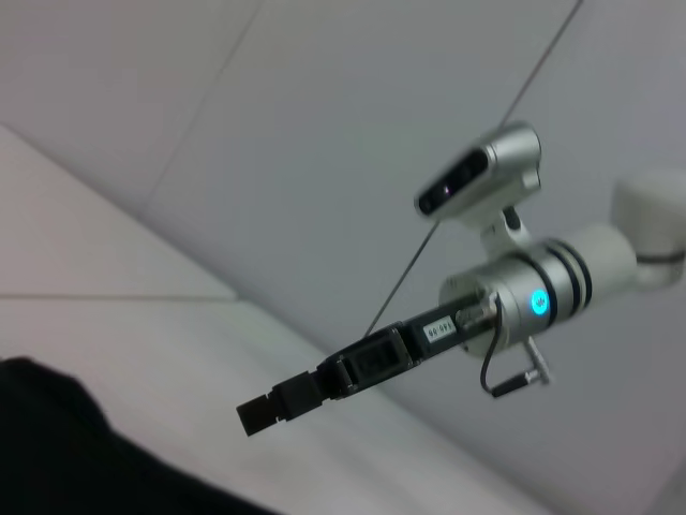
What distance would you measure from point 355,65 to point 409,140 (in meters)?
0.121

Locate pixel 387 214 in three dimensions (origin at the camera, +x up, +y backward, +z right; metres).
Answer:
(0.060, -0.832, 0.066)

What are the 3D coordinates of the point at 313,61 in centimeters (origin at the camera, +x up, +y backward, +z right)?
(26.1, -85.7, -2.9)

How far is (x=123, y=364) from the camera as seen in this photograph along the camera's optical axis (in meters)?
0.500

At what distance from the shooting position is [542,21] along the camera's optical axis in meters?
0.783

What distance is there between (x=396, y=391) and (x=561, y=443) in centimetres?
20.3

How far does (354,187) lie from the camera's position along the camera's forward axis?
2.767 ft

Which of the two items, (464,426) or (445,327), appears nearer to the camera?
(445,327)

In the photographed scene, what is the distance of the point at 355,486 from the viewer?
0.534 meters

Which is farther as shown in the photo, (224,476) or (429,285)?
(429,285)

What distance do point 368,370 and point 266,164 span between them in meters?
0.522

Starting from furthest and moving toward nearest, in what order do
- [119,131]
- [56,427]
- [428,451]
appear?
1. [119,131]
2. [428,451]
3. [56,427]

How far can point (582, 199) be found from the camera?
0.767m

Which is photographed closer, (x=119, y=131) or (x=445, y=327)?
(x=445, y=327)

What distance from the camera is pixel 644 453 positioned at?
2.461 feet

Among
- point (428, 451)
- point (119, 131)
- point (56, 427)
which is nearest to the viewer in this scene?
point (56, 427)

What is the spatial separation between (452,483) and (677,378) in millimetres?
288

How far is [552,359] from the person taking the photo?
2.554 feet

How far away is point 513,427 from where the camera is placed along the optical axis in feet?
2.586

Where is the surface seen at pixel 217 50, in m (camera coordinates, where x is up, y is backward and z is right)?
(0.286, -0.892, -0.161)

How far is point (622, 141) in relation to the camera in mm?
758

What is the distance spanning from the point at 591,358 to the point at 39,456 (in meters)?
0.624

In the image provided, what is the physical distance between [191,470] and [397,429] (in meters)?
0.369
